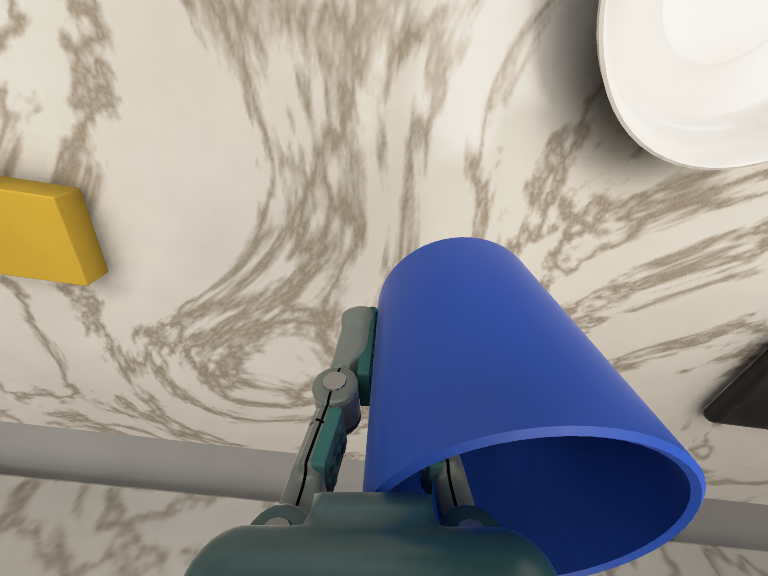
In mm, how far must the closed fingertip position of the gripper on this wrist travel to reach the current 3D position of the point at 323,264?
232

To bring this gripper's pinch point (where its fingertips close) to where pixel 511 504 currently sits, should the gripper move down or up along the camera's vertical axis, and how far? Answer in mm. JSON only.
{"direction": "down", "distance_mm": 46}

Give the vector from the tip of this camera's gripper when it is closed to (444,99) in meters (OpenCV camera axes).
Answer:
(0.048, -0.166, 0.139)

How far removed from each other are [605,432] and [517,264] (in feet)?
0.21

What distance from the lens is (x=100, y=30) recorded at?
0.24m

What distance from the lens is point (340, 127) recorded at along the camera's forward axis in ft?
0.89

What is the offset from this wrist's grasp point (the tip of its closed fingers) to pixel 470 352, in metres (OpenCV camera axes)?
(0.018, -0.006, -0.051)

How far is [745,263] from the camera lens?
1.071 ft

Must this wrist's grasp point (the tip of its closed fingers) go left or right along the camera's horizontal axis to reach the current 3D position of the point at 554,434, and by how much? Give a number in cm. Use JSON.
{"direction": "right", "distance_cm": 2.7}

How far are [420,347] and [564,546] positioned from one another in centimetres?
6.8

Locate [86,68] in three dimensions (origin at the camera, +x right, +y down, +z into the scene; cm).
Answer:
(-22.8, -16.8, 25.2)

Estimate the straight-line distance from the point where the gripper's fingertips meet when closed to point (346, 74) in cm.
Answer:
22.6

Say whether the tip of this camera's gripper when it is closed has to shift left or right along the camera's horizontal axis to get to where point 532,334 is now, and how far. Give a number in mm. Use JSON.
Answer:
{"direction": "right", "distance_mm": 32}

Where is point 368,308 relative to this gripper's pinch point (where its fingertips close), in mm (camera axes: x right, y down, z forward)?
(-5, -12, 3)

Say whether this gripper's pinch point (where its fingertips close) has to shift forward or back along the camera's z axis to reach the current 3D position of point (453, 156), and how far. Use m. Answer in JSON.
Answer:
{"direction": "forward", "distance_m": 0.161}

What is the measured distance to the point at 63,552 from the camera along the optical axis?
50.1 cm

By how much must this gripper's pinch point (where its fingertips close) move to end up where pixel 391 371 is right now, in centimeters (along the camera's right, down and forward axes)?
(0.2, 0.1, -3.9)

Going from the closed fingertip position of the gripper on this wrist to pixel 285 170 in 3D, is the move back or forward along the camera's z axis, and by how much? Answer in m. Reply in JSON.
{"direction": "forward", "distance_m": 0.170}

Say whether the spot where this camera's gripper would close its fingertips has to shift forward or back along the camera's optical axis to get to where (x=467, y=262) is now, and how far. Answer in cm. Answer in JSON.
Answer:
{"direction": "back", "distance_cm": 1.8}
